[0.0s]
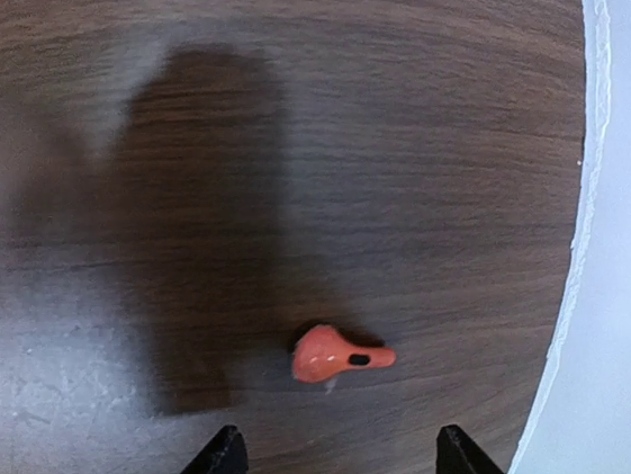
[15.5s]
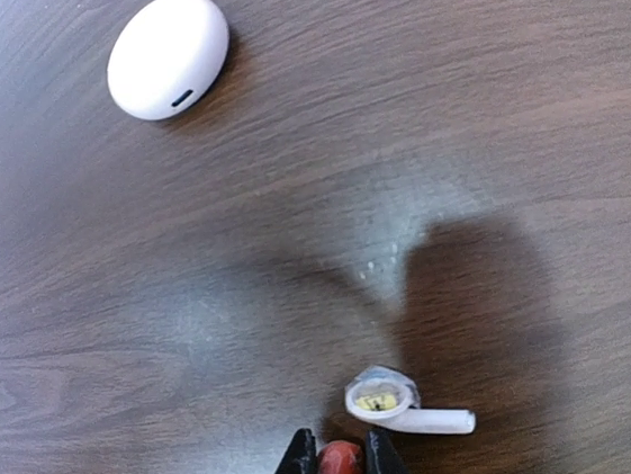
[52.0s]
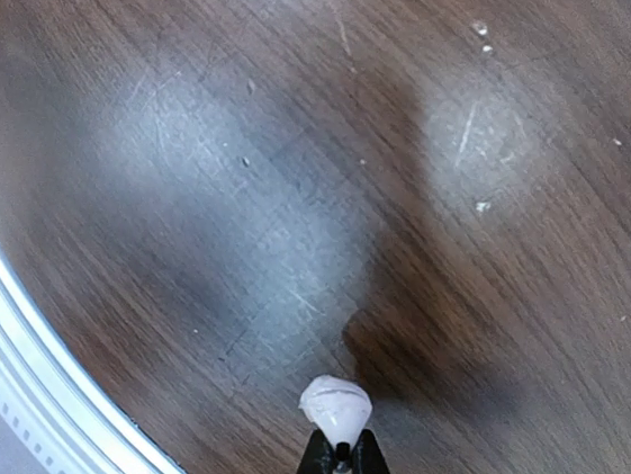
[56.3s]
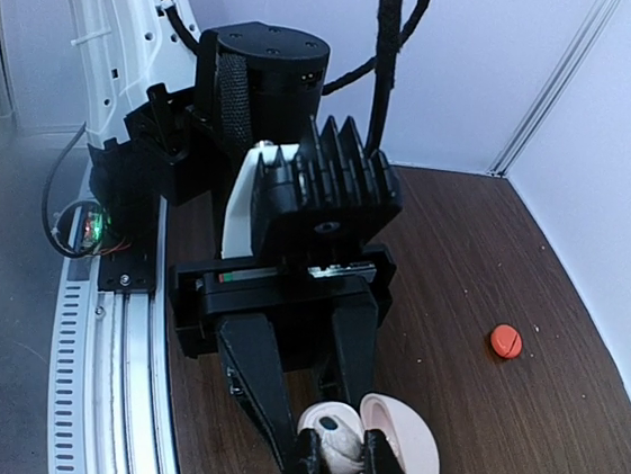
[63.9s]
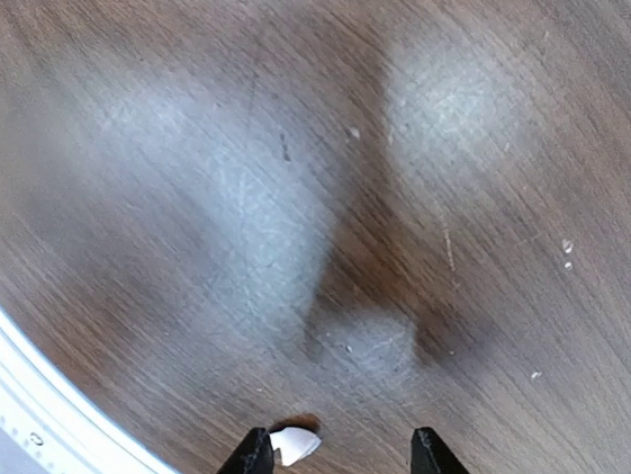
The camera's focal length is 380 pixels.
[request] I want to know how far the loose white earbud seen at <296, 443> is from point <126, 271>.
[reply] 8.3 cm.
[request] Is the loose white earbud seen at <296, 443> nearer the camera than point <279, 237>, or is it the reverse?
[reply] Point <279, 237>.
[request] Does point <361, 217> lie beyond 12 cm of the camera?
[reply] No.
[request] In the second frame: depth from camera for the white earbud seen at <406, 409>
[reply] 8.7 cm.
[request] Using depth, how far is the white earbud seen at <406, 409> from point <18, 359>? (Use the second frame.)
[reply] 19.4 cm.
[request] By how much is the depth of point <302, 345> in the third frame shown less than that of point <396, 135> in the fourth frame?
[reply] 61.0 cm.
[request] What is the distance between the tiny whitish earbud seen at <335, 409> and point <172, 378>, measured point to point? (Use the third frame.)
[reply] 6.5 cm.
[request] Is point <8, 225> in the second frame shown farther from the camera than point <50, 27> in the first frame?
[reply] Yes.
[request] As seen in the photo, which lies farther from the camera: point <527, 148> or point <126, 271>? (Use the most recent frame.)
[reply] Point <126, 271>.
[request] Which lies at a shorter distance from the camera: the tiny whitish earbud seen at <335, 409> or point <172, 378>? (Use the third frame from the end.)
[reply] The tiny whitish earbud seen at <335, 409>.
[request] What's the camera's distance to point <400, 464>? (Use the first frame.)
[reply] 13.7 cm.
